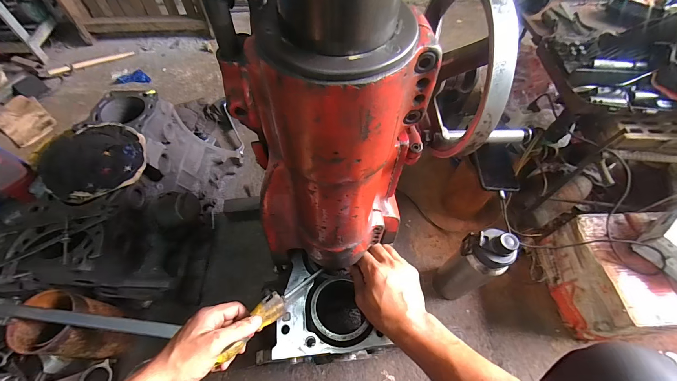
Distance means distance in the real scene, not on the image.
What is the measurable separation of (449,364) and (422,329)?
1.79 inches

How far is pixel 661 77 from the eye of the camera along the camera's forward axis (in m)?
0.542

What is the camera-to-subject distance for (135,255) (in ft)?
1.856

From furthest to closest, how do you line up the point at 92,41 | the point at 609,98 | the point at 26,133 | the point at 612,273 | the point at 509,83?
the point at 92,41 > the point at 26,133 > the point at 612,273 > the point at 609,98 > the point at 509,83

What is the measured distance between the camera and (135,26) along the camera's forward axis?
1.150 m

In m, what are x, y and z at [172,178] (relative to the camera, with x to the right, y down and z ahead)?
(-0.382, -0.029, 0.685)

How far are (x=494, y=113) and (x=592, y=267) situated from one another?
22.63 inches

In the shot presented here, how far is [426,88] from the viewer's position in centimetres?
18.4

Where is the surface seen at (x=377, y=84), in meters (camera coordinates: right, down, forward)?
(0.019, -0.052, 0.147)

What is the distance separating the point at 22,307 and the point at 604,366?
2.664 ft

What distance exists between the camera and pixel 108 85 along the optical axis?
1.031 meters

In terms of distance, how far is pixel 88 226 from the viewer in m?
0.477

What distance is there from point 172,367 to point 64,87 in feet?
3.840

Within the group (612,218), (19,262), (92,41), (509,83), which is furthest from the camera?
(92,41)

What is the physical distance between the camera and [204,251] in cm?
72.7

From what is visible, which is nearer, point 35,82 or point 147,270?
point 147,270

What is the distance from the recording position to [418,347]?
0.333 m

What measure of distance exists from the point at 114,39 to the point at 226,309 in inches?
51.06

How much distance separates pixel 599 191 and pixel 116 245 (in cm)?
116.4

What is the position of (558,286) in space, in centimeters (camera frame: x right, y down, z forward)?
(50.0, 21.9, 67.7)

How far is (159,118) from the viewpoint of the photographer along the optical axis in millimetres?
641

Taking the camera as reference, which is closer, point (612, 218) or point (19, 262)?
point (19, 262)
